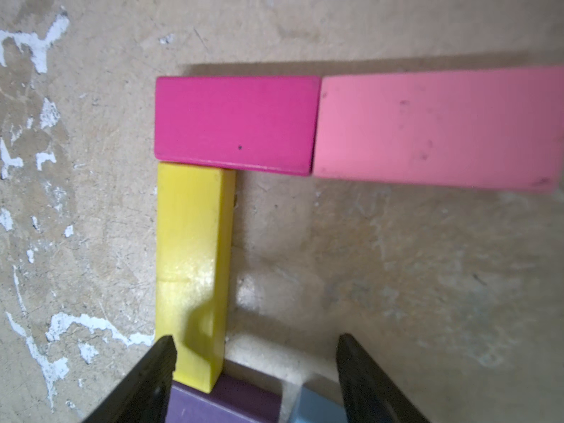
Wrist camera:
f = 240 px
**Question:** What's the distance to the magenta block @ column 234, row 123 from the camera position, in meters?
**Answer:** roughly 0.082 m

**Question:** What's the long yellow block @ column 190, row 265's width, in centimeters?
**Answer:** roughly 3.1 cm

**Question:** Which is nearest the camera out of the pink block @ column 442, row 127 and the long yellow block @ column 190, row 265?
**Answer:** the pink block

